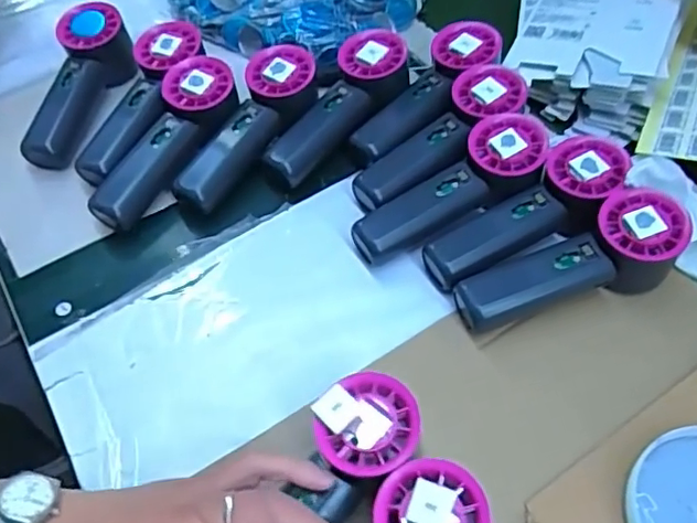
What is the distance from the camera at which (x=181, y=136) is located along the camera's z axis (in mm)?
502

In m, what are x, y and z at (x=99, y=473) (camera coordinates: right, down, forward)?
(-0.151, 0.129, 0.385)

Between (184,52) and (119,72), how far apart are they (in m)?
0.077

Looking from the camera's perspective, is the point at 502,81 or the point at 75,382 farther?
the point at 502,81

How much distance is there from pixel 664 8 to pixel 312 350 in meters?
0.424

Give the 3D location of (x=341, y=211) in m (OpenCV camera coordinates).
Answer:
(-0.006, -0.039, 0.496)

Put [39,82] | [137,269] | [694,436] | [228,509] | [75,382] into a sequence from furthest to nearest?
[39,82]
[137,269]
[75,382]
[694,436]
[228,509]

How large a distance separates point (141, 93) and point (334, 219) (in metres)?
0.197

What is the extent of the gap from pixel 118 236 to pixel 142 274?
4.3 centimetres

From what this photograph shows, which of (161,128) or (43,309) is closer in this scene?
(43,309)

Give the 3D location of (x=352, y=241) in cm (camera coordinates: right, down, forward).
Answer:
(0.3, -1.5, 47.8)

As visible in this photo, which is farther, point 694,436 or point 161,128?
point 161,128

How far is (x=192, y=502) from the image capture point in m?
0.312

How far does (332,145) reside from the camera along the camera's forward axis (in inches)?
20.11

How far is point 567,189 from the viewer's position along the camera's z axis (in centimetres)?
44.1

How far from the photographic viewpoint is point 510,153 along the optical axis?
1.512 ft

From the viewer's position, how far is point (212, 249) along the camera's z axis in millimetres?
480

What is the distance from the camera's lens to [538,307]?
0.426 meters

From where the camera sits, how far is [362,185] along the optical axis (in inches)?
18.82

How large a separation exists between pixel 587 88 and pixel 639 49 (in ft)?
0.182

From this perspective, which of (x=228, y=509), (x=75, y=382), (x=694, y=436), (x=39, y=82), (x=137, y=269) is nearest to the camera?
(x=228, y=509)

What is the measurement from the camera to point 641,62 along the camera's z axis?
51.2cm

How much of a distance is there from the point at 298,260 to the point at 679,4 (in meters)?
0.405
